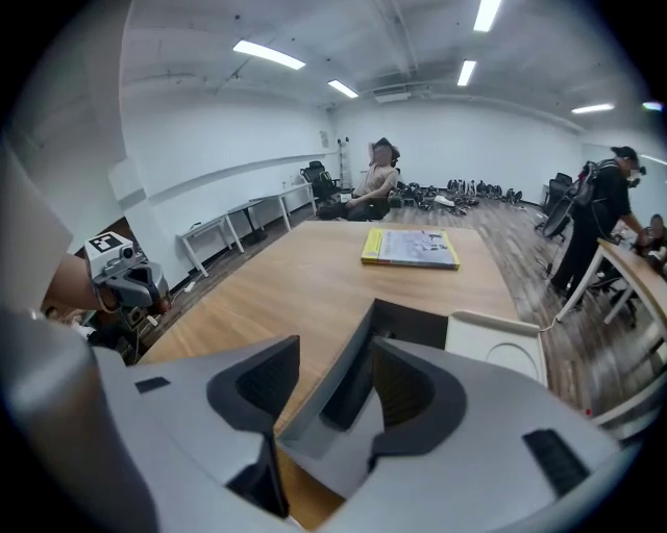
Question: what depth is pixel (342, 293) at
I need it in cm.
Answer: 36 cm

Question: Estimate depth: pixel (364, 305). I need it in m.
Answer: 0.32 m

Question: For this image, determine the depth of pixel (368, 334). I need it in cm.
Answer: 25 cm

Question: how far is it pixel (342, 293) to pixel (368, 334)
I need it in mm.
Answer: 127 mm

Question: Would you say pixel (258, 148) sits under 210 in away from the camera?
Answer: yes

